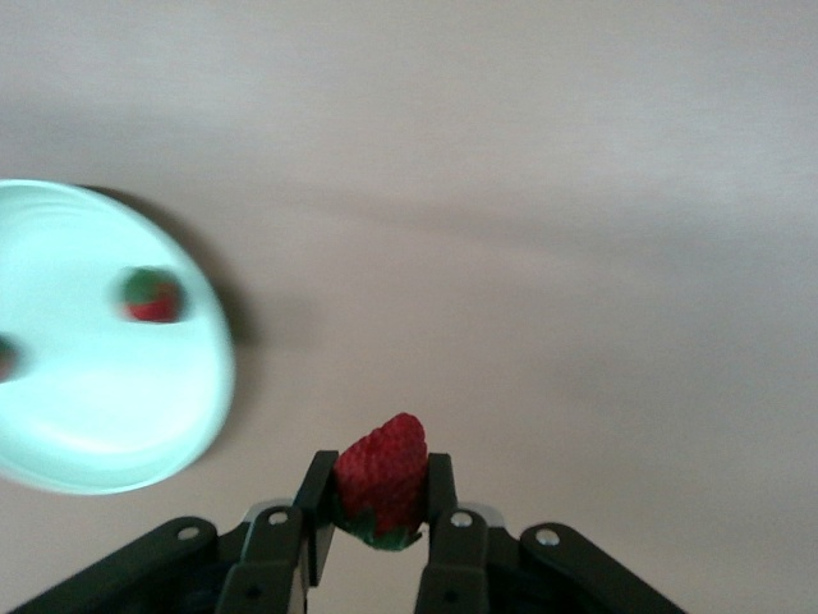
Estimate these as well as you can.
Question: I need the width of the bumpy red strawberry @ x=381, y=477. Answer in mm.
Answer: 26 mm

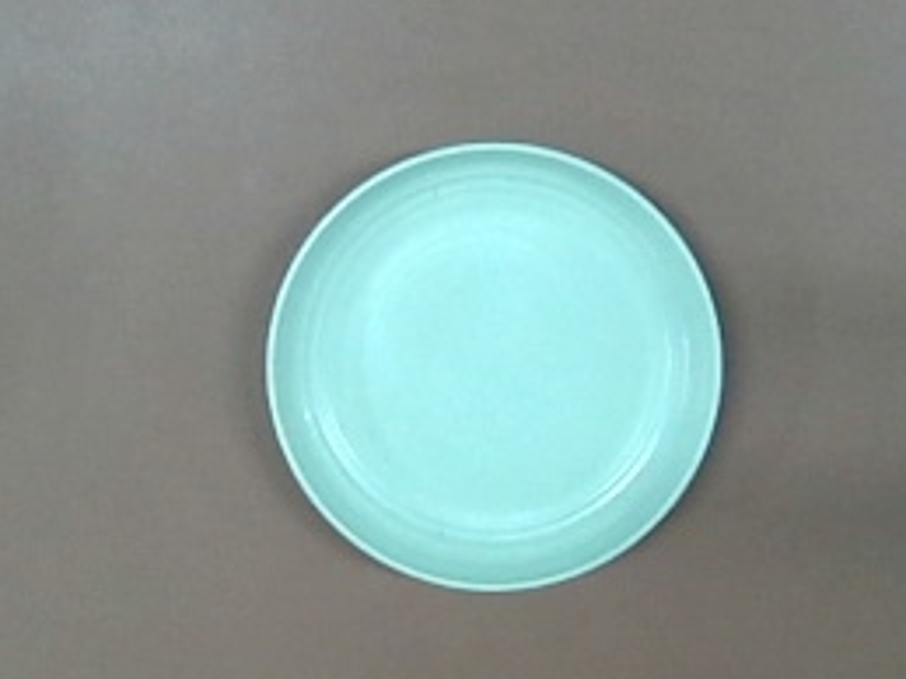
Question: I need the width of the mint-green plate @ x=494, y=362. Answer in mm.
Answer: 200 mm

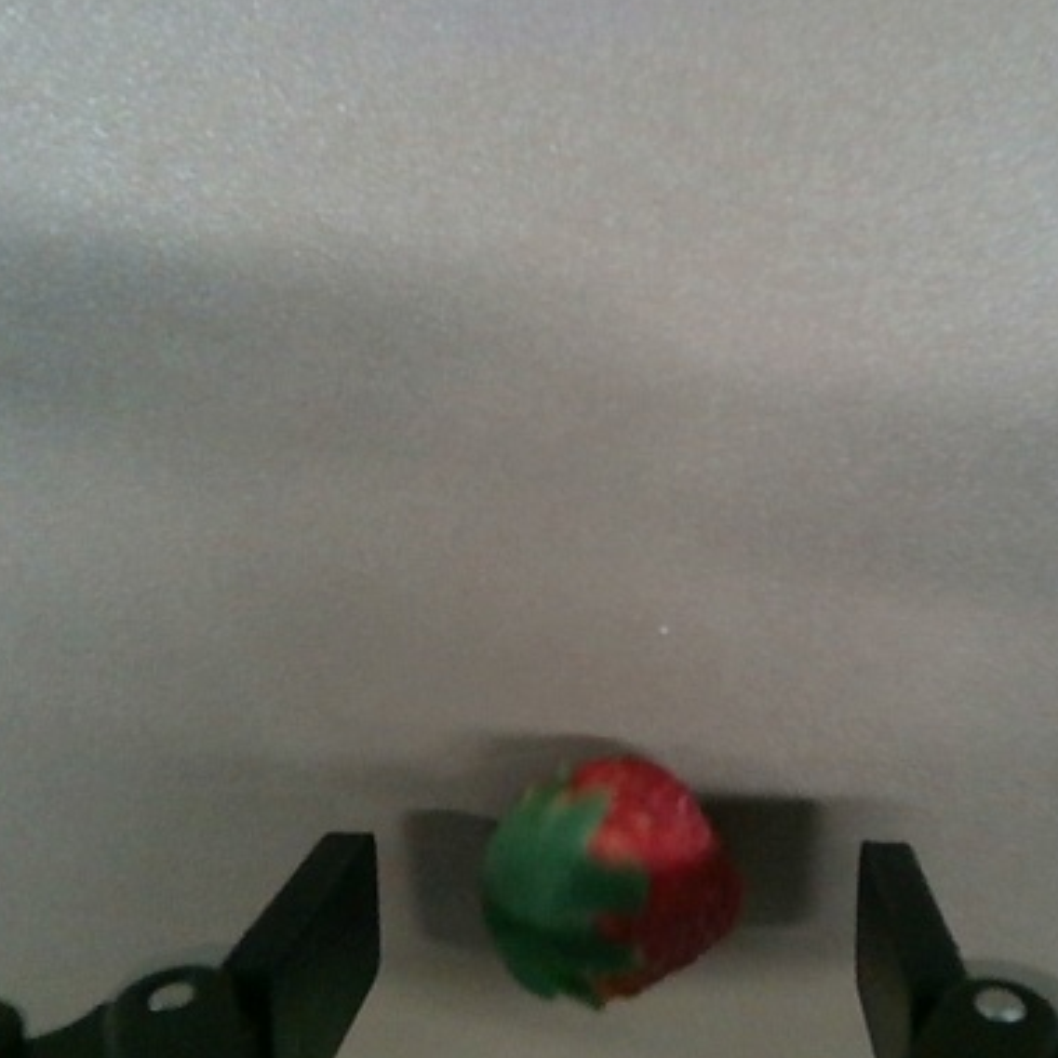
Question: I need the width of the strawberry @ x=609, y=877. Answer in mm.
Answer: 33 mm

